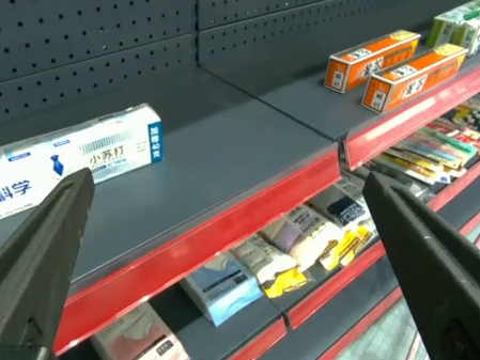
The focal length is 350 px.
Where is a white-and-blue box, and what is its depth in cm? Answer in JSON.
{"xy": [220, 286], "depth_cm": 71.5}
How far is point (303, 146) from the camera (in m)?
0.418
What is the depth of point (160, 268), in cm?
32.4
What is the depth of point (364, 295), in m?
1.185
